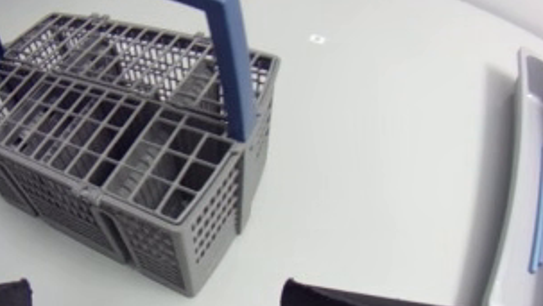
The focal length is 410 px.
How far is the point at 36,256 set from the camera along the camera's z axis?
0.291 metres

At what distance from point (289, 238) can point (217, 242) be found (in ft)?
0.234

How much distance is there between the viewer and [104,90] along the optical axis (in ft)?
0.836

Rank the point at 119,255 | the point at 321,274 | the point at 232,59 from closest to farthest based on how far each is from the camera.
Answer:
the point at 232,59, the point at 119,255, the point at 321,274

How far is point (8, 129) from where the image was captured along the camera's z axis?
235mm

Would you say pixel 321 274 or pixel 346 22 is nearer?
pixel 321 274

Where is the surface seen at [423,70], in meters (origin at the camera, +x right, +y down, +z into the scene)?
(0.195, -0.102, 0.480)

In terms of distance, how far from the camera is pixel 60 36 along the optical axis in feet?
0.977

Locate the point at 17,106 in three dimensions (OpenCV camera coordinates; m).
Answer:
(-0.175, -0.036, 0.244)

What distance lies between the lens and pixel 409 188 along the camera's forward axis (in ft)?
1.203

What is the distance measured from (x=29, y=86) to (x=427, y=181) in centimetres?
35.5

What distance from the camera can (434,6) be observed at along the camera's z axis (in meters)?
0.592

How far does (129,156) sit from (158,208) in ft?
0.119

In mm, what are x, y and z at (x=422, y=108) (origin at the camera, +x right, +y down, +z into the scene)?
(172, -51, 437)

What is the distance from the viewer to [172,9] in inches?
20.83

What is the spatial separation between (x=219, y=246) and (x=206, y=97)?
10.6cm

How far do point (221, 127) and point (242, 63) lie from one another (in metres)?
0.057

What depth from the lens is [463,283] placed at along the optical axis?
311mm

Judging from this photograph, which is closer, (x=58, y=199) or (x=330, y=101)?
(x=58, y=199)

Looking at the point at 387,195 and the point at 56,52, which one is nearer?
the point at 56,52

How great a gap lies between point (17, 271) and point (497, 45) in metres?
0.680

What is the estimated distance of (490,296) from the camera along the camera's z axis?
27.2 centimetres

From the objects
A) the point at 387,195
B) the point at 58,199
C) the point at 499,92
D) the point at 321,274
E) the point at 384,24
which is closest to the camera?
the point at 58,199
